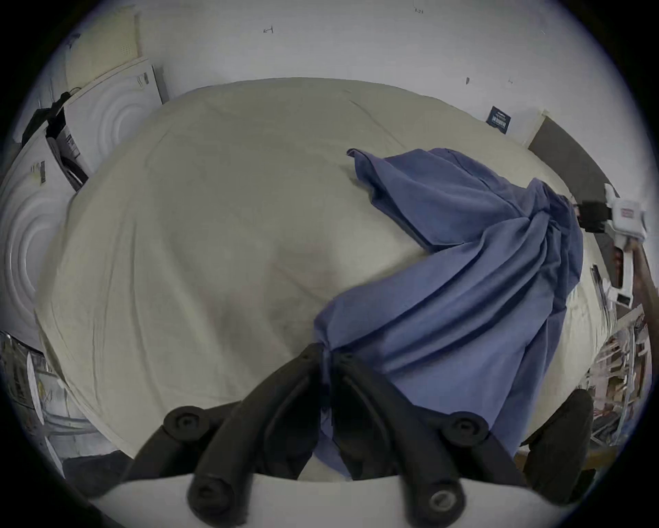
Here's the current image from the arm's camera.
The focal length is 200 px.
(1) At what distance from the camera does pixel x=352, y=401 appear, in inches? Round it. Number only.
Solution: 3
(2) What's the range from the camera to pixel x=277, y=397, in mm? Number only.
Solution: 61
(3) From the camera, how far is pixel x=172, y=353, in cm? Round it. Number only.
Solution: 10
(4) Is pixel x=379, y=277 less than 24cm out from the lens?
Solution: yes
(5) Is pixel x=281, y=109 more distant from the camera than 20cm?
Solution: yes
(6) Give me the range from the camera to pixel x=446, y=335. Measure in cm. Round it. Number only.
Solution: 13
